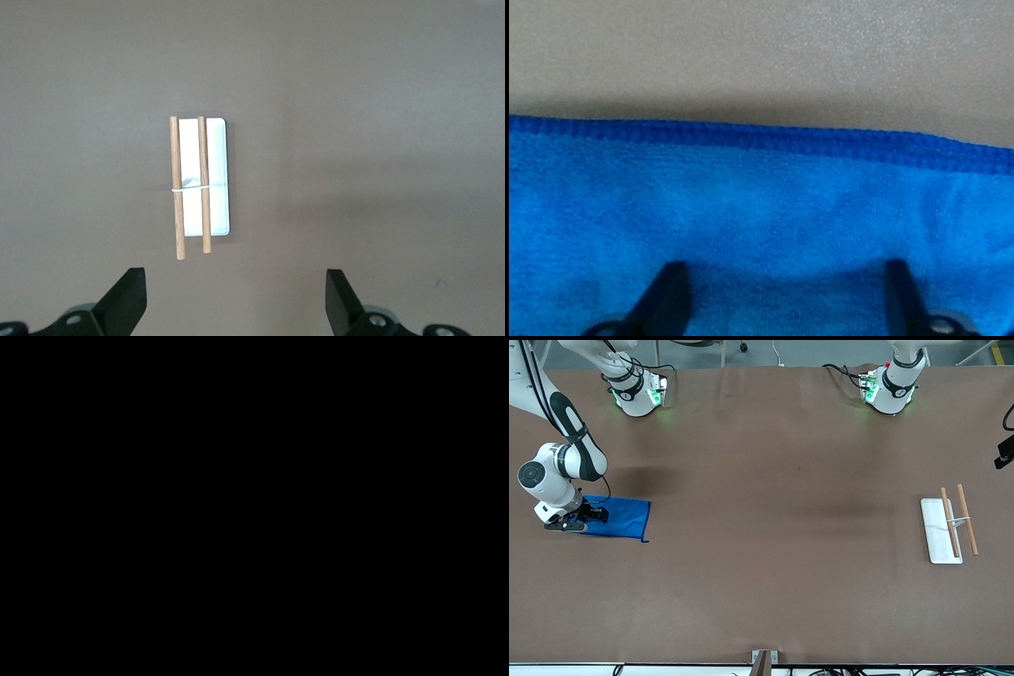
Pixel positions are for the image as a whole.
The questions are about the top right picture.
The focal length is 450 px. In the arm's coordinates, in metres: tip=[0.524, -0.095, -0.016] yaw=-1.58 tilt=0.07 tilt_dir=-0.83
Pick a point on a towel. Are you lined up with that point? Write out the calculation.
Towel: pixel (790, 185)
Spot straight below the gripper: (785, 279)
Offset right in the image ~ 0.002 m
Offset up in the image ~ 0.039 m
Image right, in the arm's axes = (cos(yaw), sin(yaw)) = (cos(-1.58), sin(-1.58)) = (-0.009, -1.000)
Image up, in the arm's axes = (-sin(yaw), cos(yaw)) = (1.000, -0.009)
Move = offset right * image right + offset up * image up = 0.002 * (-0.009, -1.000) + 0.039 * (1.000, -0.009) = (0.039, -0.002) m
Target = tip + move = (0.524, -0.095) + (0.039, -0.002) = (0.563, -0.097) m
Length of the move = sqrt(0.039**2 + (-0.002)**2) = 0.039 m
Lined up (within 0.02 m)? 0.039 >= 0.02, so no
